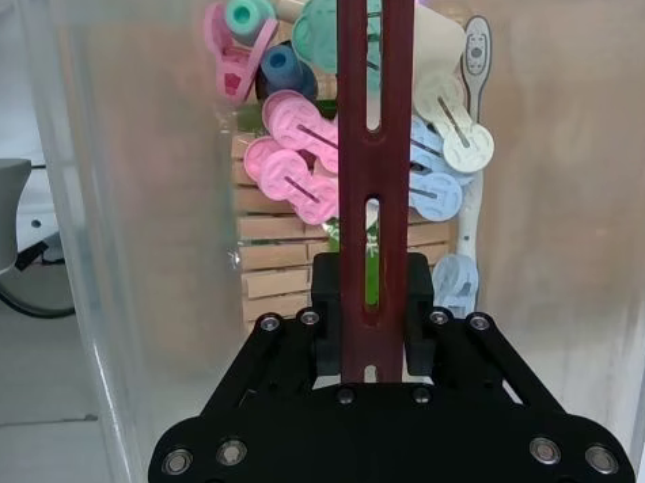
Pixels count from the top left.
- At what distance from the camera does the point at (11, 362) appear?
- Its depth is about 95.9 cm.
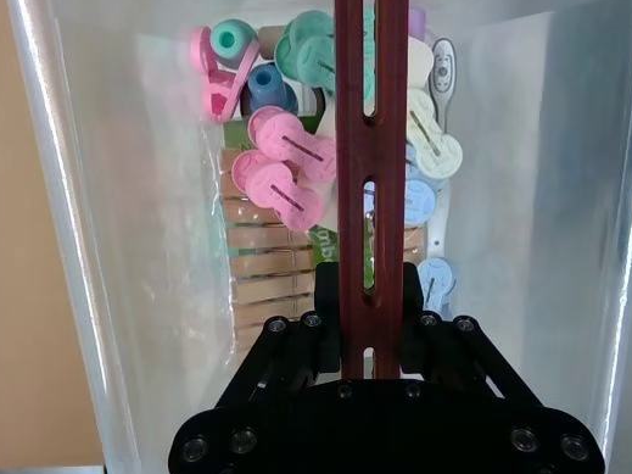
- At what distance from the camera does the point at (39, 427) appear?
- Its depth is about 49.7 cm.
